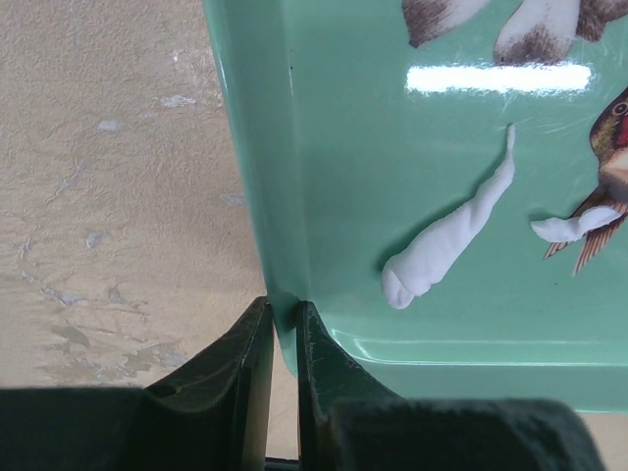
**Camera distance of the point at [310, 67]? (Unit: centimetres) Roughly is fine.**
10 centimetres

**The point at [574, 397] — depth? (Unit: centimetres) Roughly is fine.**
18 centimetres

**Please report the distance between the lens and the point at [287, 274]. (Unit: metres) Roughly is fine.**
0.15 metres

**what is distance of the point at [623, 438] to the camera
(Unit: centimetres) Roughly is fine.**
25 centimetres

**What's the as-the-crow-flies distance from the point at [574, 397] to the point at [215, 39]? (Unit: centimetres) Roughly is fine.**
19 centimetres

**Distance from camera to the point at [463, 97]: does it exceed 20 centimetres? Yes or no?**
No

